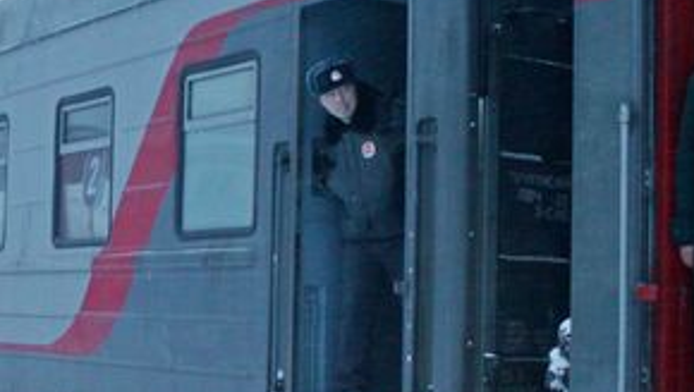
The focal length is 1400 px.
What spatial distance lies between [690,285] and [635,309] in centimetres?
23

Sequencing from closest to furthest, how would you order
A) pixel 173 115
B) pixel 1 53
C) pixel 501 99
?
1. pixel 501 99
2. pixel 173 115
3. pixel 1 53

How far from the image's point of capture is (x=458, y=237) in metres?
5.62

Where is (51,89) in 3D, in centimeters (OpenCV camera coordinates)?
(-181, -66, 847)

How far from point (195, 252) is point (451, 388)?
1.96 metres

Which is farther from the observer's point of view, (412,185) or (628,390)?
(412,185)

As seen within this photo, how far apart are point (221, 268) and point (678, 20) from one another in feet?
8.65

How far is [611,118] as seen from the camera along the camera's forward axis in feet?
16.8

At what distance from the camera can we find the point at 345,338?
639cm

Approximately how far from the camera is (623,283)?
4.96 m

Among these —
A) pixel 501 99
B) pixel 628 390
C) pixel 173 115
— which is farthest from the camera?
pixel 173 115

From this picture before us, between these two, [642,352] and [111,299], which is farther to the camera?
[111,299]

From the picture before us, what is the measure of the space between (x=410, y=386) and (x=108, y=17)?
3.36 meters

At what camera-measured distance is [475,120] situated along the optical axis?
566 centimetres

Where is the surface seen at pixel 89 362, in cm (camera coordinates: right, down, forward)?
(-145, 94, 778)

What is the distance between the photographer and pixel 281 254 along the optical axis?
6.48m

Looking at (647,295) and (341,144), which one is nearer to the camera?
(647,295)

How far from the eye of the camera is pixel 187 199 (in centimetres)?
711

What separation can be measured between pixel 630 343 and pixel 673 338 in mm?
158

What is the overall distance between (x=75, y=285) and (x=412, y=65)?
2984 millimetres

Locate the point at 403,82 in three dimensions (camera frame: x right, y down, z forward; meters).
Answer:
(0.27, -0.54, 6.82)

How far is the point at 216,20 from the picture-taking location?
7.06 m

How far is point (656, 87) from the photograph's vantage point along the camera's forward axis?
5.06 m
